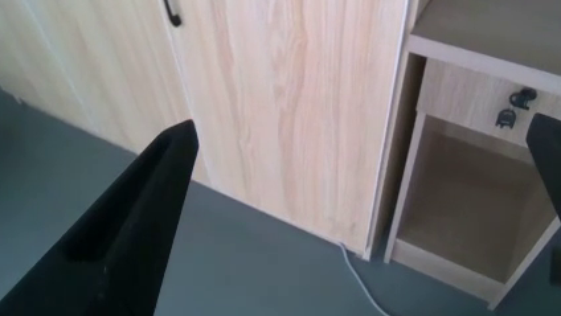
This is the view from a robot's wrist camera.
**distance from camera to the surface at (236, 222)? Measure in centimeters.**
Roughly 119 centimeters.

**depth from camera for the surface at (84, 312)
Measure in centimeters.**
Roughly 8 centimeters.

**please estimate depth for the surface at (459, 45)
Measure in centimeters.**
Roughly 56 centimeters.

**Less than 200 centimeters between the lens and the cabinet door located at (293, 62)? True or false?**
True.

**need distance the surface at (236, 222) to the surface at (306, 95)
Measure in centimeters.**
Roughly 55 centimeters.

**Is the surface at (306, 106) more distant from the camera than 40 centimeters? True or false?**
True.

